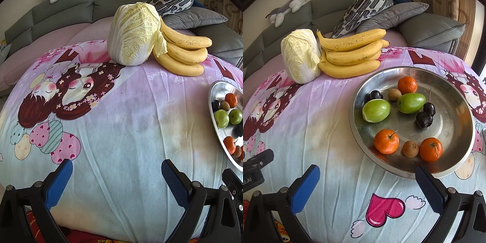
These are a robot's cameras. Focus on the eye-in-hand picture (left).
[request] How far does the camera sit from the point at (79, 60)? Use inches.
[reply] It's about 12.1 inches away.
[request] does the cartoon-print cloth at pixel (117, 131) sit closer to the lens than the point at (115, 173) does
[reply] No.
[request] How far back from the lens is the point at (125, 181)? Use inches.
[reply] The camera is 6.3 inches from the point at (125, 181).
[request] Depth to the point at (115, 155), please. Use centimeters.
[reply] About 18.0 centimeters from the camera.
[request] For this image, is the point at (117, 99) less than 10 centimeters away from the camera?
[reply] No.
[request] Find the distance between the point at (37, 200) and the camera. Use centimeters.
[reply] Looks like 4.3 centimeters.
